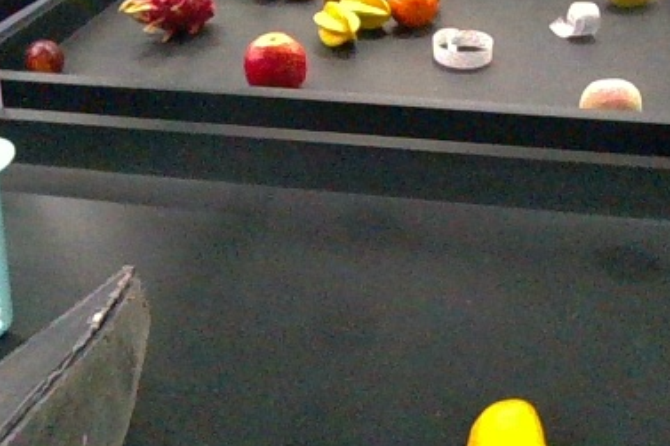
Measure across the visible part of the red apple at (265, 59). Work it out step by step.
Physical size ≈ 9.4 cm
Edges: (244, 58), (306, 61)
Size in the image = sqrt((306 - 244)^2 + (61 - 58)^2) = 62 px
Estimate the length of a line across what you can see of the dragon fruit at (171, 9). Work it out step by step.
Physical size ≈ 15.2 cm
Edges: (127, 12), (214, 7)
Size in the image = sqrt((214 - 127)^2 + (12 - 7)^2) = 87 px
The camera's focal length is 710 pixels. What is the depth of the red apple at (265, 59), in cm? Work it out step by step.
Depth = focal length * physical size / size in the image = 710 * 9.4 / 62 = 107.6 cm
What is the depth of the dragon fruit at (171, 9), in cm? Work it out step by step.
Depth = focal length * physical size / size in the image = 710 * 15.2 / 87 = 124.0 cm
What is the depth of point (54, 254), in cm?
76.5
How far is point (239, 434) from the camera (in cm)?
57.7
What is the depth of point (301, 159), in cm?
85.4
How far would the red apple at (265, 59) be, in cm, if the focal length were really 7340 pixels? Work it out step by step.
Depth = focal length * physical size / size in the image = 7340 * 9.4 / 62 = 1112.8 cm
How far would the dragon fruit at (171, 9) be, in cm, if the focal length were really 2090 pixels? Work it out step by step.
Depth = focal length * physical size / size in the image = 2090 * 15.2 / 87 = 365.1 cm
